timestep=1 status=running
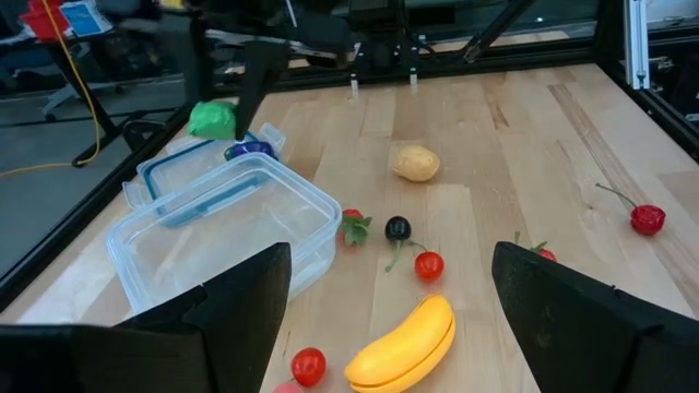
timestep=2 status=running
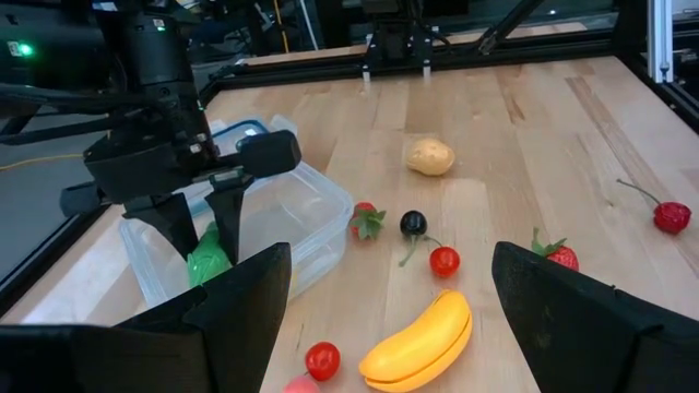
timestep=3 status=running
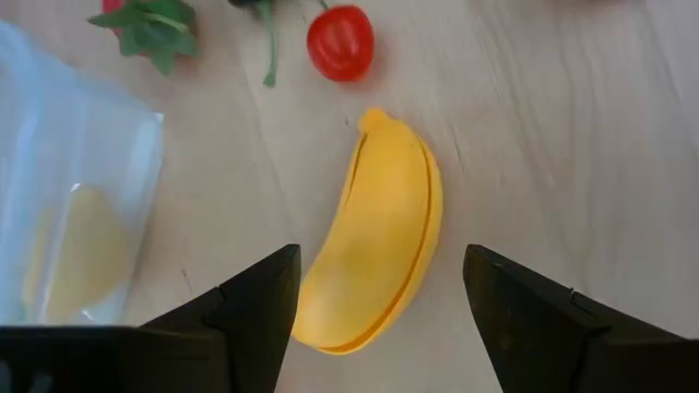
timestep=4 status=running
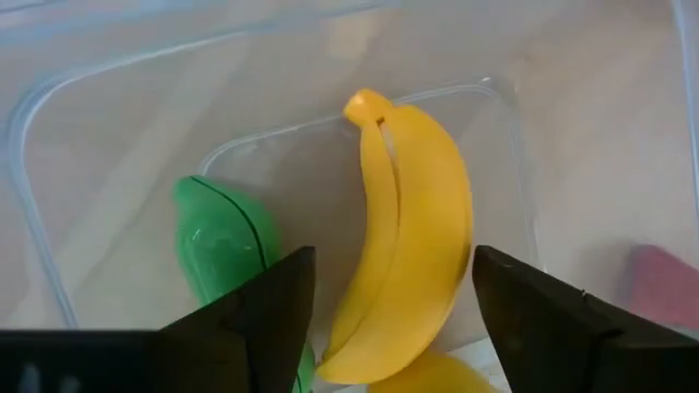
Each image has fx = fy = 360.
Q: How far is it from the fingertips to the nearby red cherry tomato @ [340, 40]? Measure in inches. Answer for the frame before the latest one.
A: 3
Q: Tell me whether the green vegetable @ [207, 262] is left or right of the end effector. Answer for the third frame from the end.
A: left
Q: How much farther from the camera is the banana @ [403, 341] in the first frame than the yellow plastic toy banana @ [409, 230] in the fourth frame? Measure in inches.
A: 5
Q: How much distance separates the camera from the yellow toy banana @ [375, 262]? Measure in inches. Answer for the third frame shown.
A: 4
